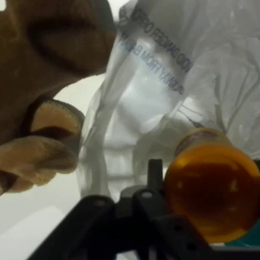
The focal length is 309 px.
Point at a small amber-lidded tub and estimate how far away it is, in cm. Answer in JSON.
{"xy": [214, 193], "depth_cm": 14.4}
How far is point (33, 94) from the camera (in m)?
0.178
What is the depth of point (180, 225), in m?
0.097
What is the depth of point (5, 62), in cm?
16.1
